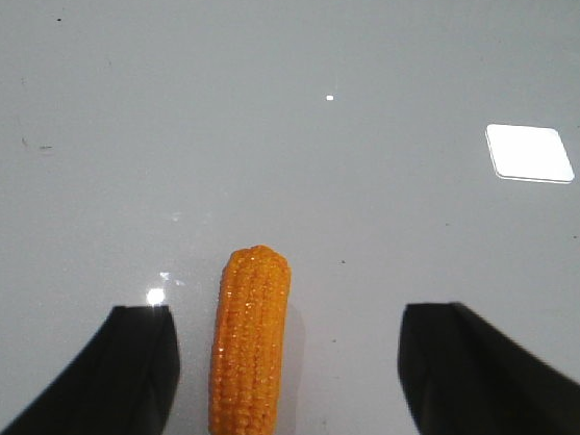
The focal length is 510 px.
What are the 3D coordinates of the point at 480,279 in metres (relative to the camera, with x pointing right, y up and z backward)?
(0.139, -0.045, -0.381)

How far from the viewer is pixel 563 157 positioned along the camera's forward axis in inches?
18.48

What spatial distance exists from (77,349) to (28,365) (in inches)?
1.16

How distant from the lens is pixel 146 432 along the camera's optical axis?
0.281ft

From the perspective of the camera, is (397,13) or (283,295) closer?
(283,295)

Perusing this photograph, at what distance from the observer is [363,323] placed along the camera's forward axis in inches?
13.88

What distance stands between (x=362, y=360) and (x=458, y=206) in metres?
0.164

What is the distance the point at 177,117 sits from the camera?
1.580ft

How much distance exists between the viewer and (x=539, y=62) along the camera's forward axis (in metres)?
0.567

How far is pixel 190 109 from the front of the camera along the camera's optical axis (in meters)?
0.489

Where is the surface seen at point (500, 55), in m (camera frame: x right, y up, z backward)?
(0.231, 0.179, -0.572)

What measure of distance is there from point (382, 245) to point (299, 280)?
0.239 feet

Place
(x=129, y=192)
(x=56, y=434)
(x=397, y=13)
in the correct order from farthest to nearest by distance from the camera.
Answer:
1. (x=397, y=13)
2. (x=129, y=192)
3. (x=56, y=434)

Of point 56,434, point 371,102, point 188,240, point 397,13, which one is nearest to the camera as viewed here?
point 56,434

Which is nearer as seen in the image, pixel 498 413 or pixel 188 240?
pixel 498 413

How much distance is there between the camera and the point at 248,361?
0.291 metres

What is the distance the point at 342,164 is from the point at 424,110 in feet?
0.383

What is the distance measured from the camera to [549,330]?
0.357 m

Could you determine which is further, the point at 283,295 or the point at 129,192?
the point at 129,192

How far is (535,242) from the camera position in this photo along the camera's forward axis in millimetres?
405

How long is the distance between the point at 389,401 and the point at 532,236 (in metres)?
0.184

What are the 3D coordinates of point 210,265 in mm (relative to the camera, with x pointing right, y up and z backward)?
(-58, -36, -376)

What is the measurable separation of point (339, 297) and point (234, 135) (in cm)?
18.8
